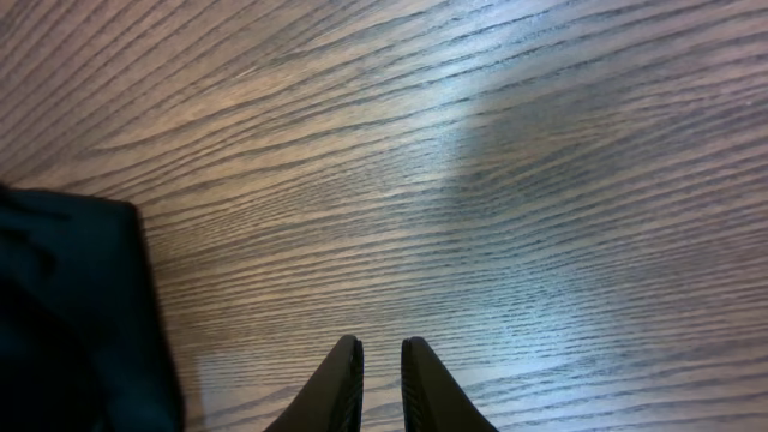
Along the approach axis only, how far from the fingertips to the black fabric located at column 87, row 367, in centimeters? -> approx. 9.5 cm
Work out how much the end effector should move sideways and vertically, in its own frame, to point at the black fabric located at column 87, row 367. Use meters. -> left by 0.172 m, then down by 0.104 m
